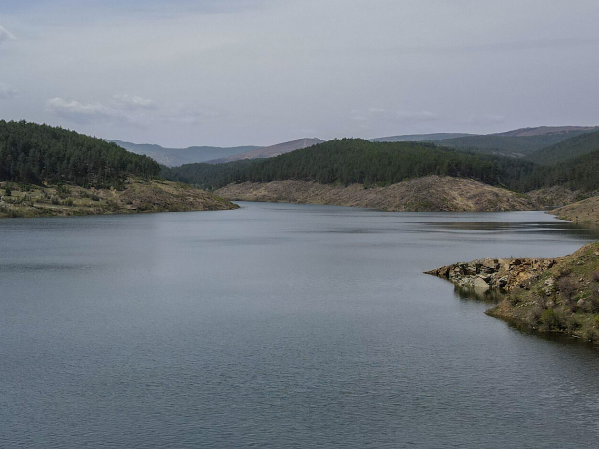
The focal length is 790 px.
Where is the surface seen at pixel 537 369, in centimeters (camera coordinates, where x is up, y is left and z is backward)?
(-664, -1086, -3814)

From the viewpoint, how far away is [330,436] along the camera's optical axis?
26383 mm

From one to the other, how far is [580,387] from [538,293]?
19.3m

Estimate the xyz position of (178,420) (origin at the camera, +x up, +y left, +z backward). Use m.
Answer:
(-6.85, 4.30, -27.69)

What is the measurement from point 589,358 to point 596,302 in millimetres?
7892

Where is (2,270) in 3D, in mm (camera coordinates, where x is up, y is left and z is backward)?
(-4412, 28356, -72923)

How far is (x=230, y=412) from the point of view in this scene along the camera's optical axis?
1133 inches

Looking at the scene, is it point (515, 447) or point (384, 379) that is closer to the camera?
point (515, 447)

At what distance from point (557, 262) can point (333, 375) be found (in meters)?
29.3

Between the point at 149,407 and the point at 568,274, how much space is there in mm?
33247

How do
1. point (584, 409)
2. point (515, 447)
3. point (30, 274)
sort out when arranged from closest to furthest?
point (515, 447) < point (584, 409) < point (30, 274)

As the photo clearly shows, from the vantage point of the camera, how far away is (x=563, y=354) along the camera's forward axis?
41966mm

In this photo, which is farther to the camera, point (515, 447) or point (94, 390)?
point (94, 390)

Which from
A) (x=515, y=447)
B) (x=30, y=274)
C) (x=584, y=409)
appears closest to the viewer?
(x=515, y=447)

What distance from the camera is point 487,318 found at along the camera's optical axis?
53077 mm

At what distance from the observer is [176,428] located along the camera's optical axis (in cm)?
2677

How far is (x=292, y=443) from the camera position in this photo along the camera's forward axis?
84.1 ft

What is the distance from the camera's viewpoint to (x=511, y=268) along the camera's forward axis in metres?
68.6

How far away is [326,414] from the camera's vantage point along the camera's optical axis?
95.2 feet

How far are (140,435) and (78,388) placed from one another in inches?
268

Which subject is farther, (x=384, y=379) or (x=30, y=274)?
(x=30, y=274)

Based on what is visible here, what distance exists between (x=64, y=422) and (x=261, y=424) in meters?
6.82

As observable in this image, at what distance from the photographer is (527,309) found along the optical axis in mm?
51791
